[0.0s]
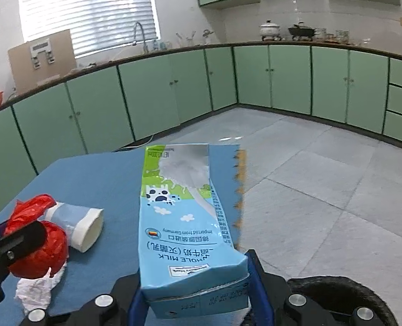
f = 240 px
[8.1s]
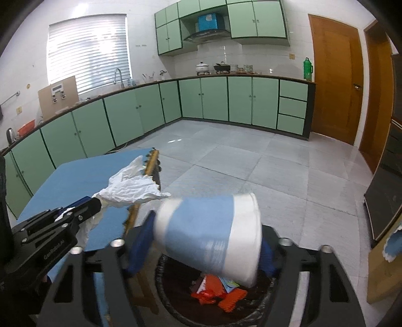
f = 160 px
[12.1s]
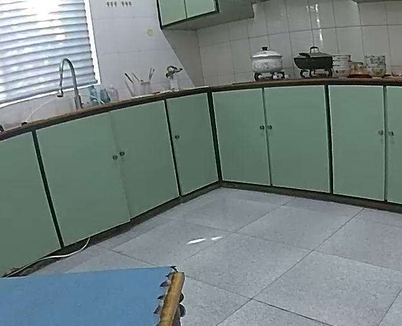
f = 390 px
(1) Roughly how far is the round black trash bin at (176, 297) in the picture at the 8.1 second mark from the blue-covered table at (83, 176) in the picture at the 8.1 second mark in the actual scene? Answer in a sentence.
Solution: The distance from the round black trash bin at (176, 297) in the picture at the 8.1 second mark to the blue-covered table at (83, 176) in the picture at the 8.1 second mark is 48.8 centimeters.
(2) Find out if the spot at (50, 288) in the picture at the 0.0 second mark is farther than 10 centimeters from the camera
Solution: yes
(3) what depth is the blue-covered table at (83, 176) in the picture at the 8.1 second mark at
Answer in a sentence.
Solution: The distance from the camera to the blue-covered table at (83, 176) in the picture at the 8.1 second mark is 42.3 centimeters.
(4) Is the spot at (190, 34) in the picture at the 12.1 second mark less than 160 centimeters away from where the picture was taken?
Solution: no
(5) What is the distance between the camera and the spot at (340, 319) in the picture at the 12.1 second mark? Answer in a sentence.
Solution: The distance between the lens and the spot at (340, 319) in the picture at the 12.1 second mark is 119.1 centimeters.
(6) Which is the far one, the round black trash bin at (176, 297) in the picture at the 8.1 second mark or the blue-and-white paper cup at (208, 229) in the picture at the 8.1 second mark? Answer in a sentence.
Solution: Between the round black trash bin at (176, 297) in the picture at the 8.1 second mark and the blue-and-white paper cup at (208, 229) in the picture at the 8.1 second mark, the object deeper in the scene is the round black trash bin.
